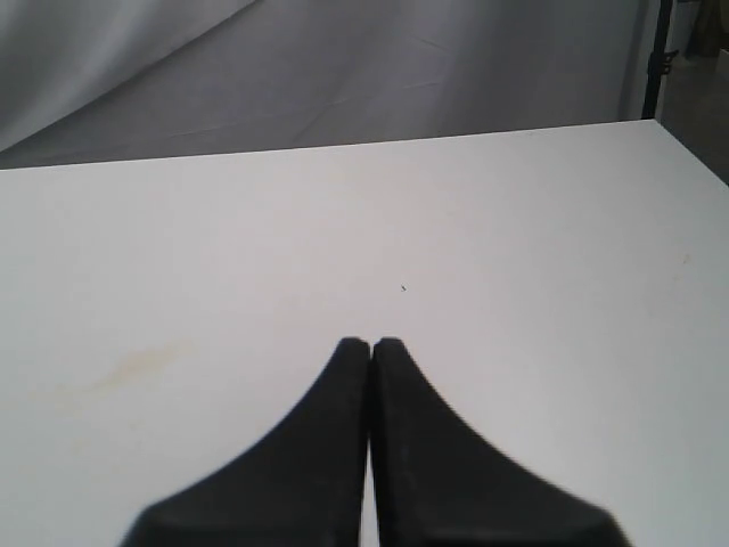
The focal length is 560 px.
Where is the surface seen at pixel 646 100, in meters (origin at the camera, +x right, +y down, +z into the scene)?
(0.524, -0.278, 1.048)

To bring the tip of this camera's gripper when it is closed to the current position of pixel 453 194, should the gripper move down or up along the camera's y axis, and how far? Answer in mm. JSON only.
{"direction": "up", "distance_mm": 89}

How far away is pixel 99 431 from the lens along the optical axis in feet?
1.137

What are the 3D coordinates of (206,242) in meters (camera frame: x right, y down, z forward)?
(-0.144, -0.008, 0.517)

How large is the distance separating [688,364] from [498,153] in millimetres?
322

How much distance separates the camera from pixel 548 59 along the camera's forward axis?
112.9 cm

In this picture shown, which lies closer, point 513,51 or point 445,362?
point 445,362

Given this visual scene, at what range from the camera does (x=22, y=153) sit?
1.208 m

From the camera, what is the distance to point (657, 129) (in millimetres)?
628

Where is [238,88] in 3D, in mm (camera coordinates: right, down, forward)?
(-253, -330, 1144)

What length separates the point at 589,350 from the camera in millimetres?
368

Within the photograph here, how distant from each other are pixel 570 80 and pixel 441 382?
0.977m

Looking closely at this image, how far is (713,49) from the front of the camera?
3305 millimetres

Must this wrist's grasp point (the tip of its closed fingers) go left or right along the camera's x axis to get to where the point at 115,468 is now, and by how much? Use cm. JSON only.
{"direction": "left", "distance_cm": 14.3}

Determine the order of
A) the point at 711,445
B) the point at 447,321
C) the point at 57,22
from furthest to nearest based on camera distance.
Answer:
1. the point at 57,22
2. the point at 447,321
3. the point at 711,445

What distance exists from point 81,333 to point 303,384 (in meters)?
0.184

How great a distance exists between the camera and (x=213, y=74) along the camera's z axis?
3.700ft

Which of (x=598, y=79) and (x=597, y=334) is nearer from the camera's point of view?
(x=597, y=334)

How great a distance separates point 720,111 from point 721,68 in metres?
0.631

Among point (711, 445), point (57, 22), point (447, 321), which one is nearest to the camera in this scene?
point (711, 445)

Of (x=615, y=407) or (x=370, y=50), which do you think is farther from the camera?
(x=370, y=50)

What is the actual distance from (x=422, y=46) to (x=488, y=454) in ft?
3.704

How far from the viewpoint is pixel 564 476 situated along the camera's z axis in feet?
0.973

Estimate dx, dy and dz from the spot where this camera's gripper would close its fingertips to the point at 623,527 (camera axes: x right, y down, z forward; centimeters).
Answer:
(12.4, 9.9, 15.3)

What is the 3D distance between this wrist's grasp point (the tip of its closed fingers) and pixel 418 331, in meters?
0.281

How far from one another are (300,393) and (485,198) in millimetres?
278

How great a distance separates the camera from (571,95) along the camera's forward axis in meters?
1.169
